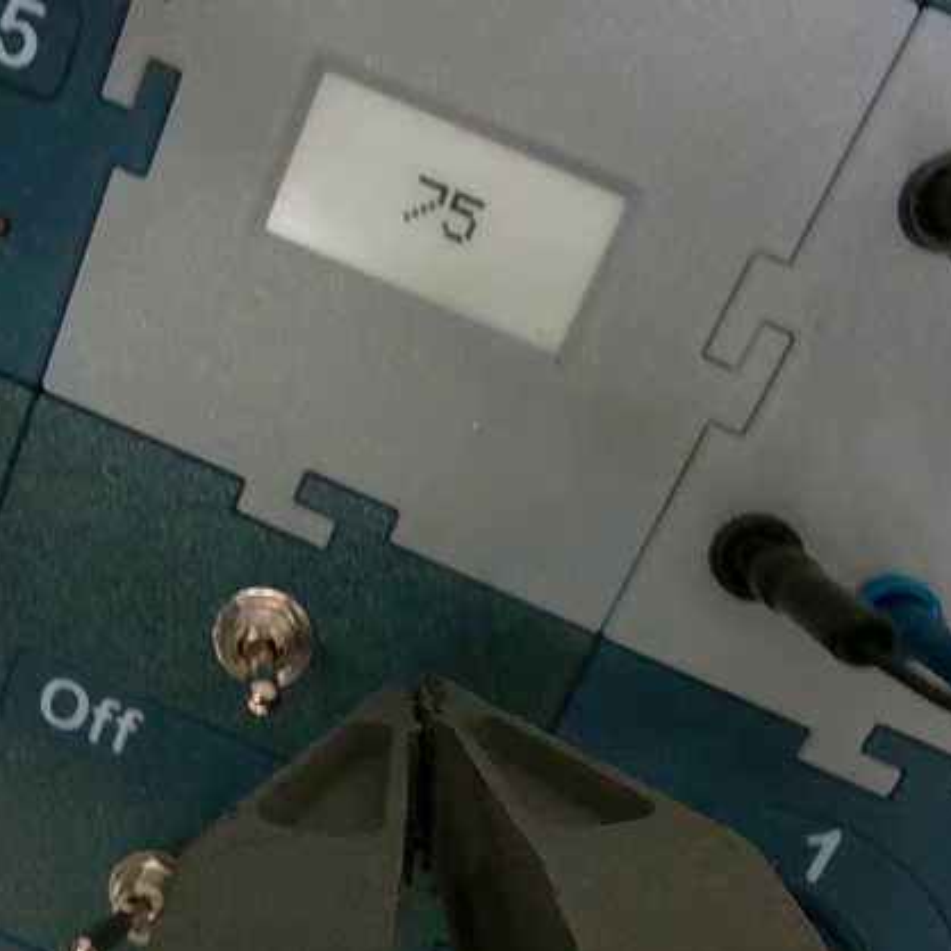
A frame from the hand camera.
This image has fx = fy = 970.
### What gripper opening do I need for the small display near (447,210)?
~2.5 centimeters

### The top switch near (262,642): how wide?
~1.8 centimeters

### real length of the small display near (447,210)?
~4.9 centimeters

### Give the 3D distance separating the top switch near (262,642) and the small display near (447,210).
~7.3 centimeters

